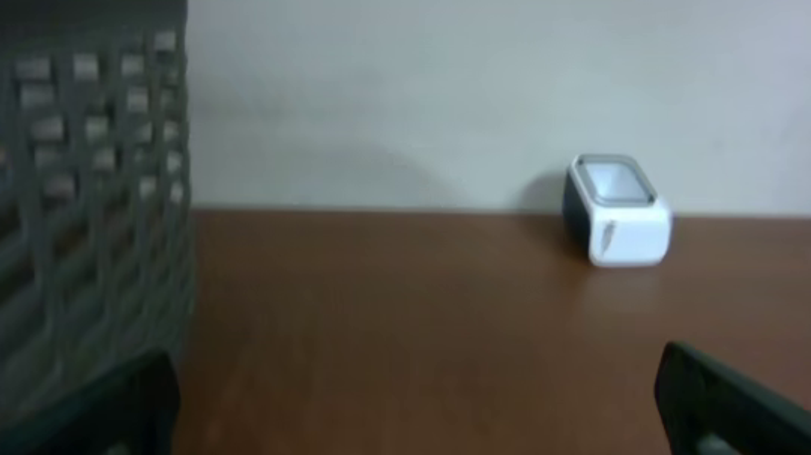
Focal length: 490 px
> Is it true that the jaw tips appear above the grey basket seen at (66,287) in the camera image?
no
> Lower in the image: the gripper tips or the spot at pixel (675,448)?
the spot at pixel (675,448)
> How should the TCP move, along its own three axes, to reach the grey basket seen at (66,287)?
151 mm to the left / 52 mm down / 99 mm forward
